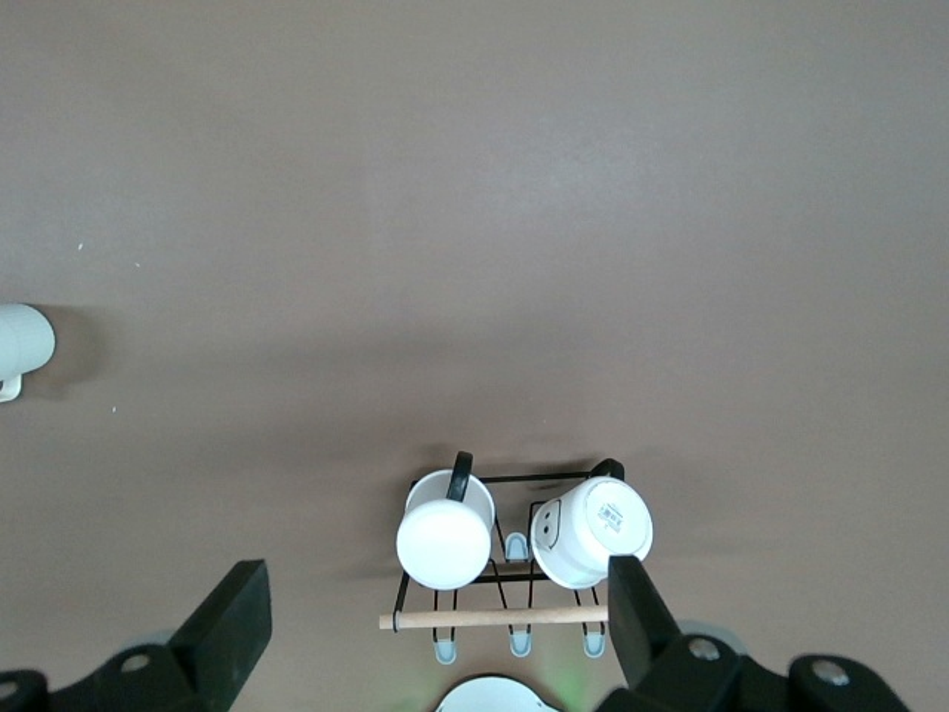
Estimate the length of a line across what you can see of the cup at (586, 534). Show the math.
Actual span ≈ 11.9 cm
Edges: (537, 561), (643, 503)
Span in the image = √((643 - 537)² + (561 - 503)²) = 121 px
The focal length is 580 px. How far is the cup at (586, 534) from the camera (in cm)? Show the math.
Distance from the camera = focal length · actual span / span in the image = 580 · 11.9 / 121 = 57.0 cm
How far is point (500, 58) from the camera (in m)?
0.570
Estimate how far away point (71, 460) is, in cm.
66.2
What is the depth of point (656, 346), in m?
0.629
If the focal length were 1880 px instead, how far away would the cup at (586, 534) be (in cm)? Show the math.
Distance from the camera = focal length · actual span / span in the image = 1880 · 11.9 / 121 = 184.9 cm
